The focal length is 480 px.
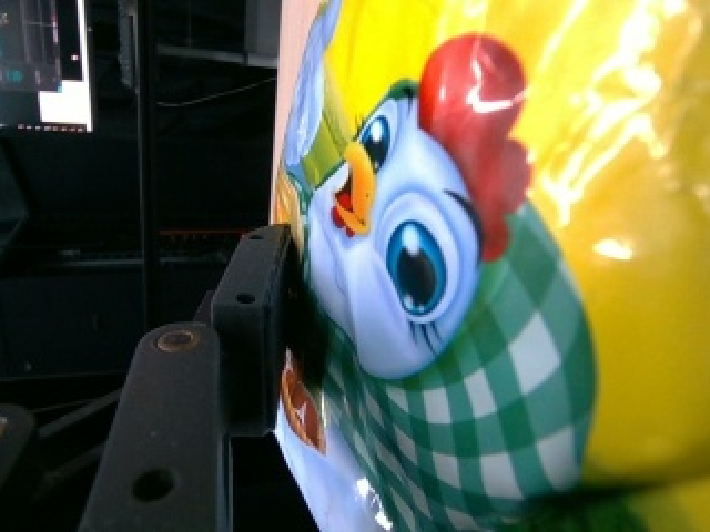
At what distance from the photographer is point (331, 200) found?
0.289 feet

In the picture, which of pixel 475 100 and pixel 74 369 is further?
pixel 74 369

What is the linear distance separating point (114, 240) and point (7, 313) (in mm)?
438

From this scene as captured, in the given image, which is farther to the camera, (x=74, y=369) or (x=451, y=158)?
(x=74, y=369)

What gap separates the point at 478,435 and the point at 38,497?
2.24 inches

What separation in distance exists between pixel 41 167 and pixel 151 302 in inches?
29.10

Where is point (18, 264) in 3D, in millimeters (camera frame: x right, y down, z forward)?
(-1037, -4, 1443)

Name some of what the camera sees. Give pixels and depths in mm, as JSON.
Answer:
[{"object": "pouch", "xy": [535, 333], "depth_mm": 54}]

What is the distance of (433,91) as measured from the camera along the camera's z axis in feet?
0.207

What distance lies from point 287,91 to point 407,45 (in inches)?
17.58

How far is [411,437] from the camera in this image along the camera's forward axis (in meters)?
0.073

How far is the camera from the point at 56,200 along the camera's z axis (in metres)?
1.677

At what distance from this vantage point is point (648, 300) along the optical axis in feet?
0.151

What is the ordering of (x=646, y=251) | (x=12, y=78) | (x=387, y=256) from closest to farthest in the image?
(x=646, y=251), (x=387, y=256), (x=12, y=78)

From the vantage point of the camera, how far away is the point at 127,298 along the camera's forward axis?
1.503 metres

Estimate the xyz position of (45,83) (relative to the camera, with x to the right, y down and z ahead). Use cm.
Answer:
(-93.1, -55.1, 140.8)

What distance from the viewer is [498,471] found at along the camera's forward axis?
61 millimetres

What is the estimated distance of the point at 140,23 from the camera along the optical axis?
1.051 meters
